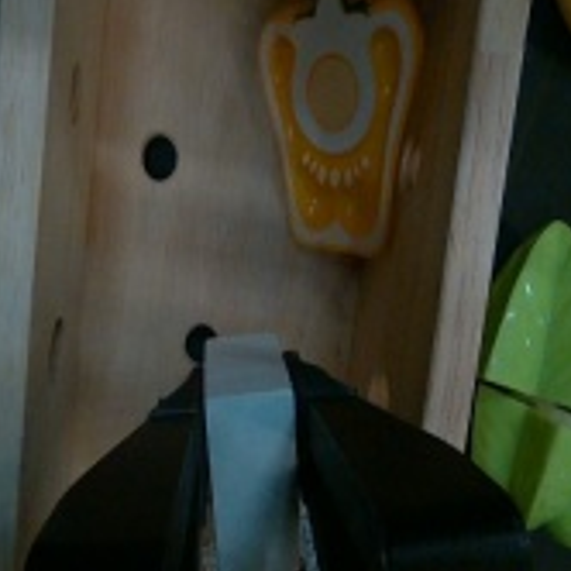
(1) Please estimate how far the spot at 538,380 lies from the spot at 490,421. Measure in mm. Roughly is fine. Number only.
Solution: 18
(2) Please estimate how far the spot at 534,87 lies from the spot at 146,135. Measure in mm. Roughly is fine. Number only.
Solution: 135
(3) Please estimate how far the spot at 541,259 lies from the spot at 8,362. Measure in mm. Roughly is fine. Number only.
Solution: 157
(4) Estimate the camera's range to the spot at 8,362. Measure in mm. Roughly is fine. Number only.
Solution: 100
(5) How far off is the spot at 146,135 from whoever took this picture? Measure in mm. Roughly is fine. Number only.
Solution: 162
(6) Estimate the camera's range to the spot at 538,380. Measure in mm. Roughly is fine. Number only.
Solution: 177
(7) Which is nearer in depth, the spot at 204,197 or the spot at 534,87?
Solution: spot at 204,197
(8) Is the camera more than 300mm away from the spot at 541,259?
Solution: no
